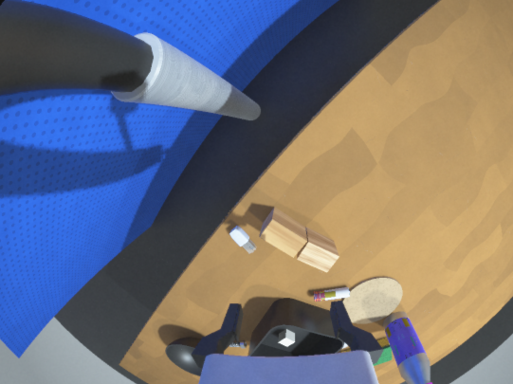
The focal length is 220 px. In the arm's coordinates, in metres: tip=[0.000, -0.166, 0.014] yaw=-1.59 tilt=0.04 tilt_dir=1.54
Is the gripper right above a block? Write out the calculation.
Block: at (283, 232)
Spot straight below the gripper: (288, 248)
Error right in the image ≈ -0.003 m
Error up in the image ≈ 0.019 m
Image right, in the arm's axes = (cos(yaw), sin(yaw)) = (cos(-1.59), sin(-1.59)) = (-0.019, -1.000)
Image up, in the arm's axes = (-sin(yaw), cos(yaw)) = (1.000, -0.019)
Move = error right · image right + error up · image up = -0.003 · (-0.019, -1.000) + 0.019 · (1.000, -0.019) = (0.019, 0.003) m
Target = tip + move = (0.000, -0.166) + (0.019, 0.003) = (0.019, -0.163) m
Distance to move = √(0.019² + 0.003²) = 0.019 m
Lined up (within 0.02 m)? 0.019 < 0.02, so yes
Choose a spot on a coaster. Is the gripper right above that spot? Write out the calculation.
Coaster: at (373, 300)
Spot straight below the gripper: (288, 248)
Error right in the image ≈ 0.128 m
Error up in the image ≈ -0.118 m
Image right, in the arm's axes = (cos(yaw), sin(yaw)) = (cos(-1.59), sin(-1.59)) = (-0.019, -1.000)
Image up, in the arm's axes = (-sin(yaw), cos(yaw)) = (1.000, -0.019)
Move = error right · image right + error up · image up = 0.128 · (-0.019, -1.000) + (-0.118) · (1.000, -0.019) = (-0.120, -0.126) m
Target = tip + move = (0.000, -0.166) + (-0.120, -0.126) = (-0.120, -0.292) m
Distance to move = √((-0.120)² + (-0.126)²) = 0.174 m
Lined up (within 0.02 m)? 0.174 ≥ 0.02, so no
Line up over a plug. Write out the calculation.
Plug: at (243, 239)
Spot straight below the gripper: (288, 248)
Error right in the image ≈ -0.053 m
Error up in the image ≈ -0.002 m
Image right, in the arm's axes = (cos(yaw), sin(yaw)) = (cos(-1.59), sin(-1.59)) = (-0.019, -1.000)
Image up, in the arm's axes = (-sin(yaw), cos(yaw)) = (1.000, -0.019)
Move = error right · image right + error up · image up = -0.053 · (-0.019, -1.000) + (-0.002) · (1.000, -0.019) = (-0.001, 0.053) m
Target = tip + move = (0.000, -0.166) + (-0.001, 0.053) = (-0.001, -0.113) m
Distance to move = √((-0.001)² + 0.053²) = 0.053 m
Already lined up (within 0.02 m)? 0.053 ≥ 0.02, so no
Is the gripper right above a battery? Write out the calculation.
Battery: at (331, 294)
Spot straight below the gripper: (288, 248)
Error right in the image ≈ 0.058 m
Error up in the image ≈ -0.091 m
Image right, in the arm's axes = (cos(yaw), sin(yaw)) = (cos(-1.59), sin(-1.59)) = (-0.019, -1.000)
Image up, in the arm's axes = (-sin(yaw), cos(yaw)) = (1.000, -0.019)
Move = error right · image right + error up · image up = 0.058 · (-0.019, -1.000) + (-0.091) · (1.000, -0.019) = (-0.092, -0.056) m
Target = tip + move = (0.000, -0.166) + (-0.092, -0.056) = (-0.092, -0.222) m
Distance to move = √((-0.092)² + (-0.056)²) = 0.108 m
Lined up (within 0.02 m)? 0.108 ≥ 0.02, so no
